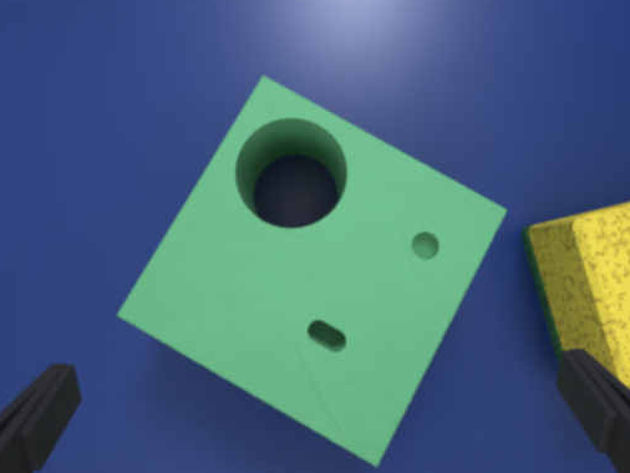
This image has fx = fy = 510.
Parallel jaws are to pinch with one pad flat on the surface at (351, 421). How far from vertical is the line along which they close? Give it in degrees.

About 0 degrees

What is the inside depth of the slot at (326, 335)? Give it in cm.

About 0.9 centimeters

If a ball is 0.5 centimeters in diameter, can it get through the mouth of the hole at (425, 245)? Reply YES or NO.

YES

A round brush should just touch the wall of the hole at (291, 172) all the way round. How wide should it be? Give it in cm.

About 3.1 centimeters

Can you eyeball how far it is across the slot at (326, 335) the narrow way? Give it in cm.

About 0.6 centimeters

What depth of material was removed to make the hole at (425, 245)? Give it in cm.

About 0.4 centimeters

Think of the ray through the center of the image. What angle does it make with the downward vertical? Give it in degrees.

About 3 degrees

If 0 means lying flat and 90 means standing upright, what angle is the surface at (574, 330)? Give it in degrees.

About 90 degrees

